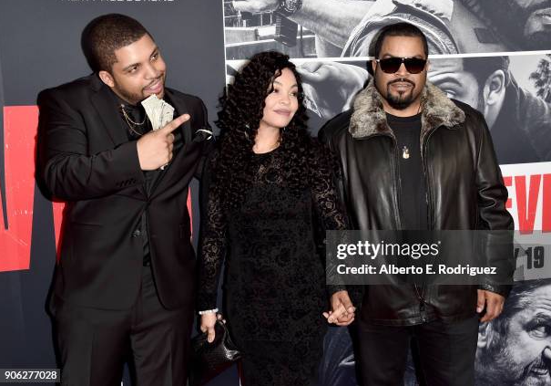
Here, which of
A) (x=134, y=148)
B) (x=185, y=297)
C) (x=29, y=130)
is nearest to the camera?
(x=134, y=148)

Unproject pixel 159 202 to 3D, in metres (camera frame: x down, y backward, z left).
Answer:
(0.04, -2.41, 0.53)

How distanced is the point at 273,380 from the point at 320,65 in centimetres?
182

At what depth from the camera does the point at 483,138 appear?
262 cm

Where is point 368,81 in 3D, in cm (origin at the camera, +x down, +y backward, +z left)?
(-67, -321, -56)

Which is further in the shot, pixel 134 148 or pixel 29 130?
pixel 29 130

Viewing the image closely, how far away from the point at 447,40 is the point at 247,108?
4.90 feet

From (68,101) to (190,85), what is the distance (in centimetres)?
90

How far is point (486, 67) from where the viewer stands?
10.6ft

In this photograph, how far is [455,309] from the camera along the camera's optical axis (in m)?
2.58

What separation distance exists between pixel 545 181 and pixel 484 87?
0.74 m

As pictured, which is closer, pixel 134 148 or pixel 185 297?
pixel 134 148

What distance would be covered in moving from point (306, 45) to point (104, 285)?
1.78m

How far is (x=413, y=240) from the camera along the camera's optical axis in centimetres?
256

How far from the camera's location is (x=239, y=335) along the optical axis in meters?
2.41

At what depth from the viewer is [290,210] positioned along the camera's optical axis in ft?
7.65

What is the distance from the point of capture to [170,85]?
3.09 metres

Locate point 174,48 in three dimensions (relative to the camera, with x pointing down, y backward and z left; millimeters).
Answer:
(-829, -3054, 582)

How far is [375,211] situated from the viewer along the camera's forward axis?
8.42ft

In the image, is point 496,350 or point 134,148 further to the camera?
point 496,350

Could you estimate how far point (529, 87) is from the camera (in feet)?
10.7

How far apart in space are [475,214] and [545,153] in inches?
41.1

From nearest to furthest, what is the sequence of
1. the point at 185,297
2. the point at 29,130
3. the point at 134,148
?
the point at 134,148, the point at 185,297, the point at 29,130
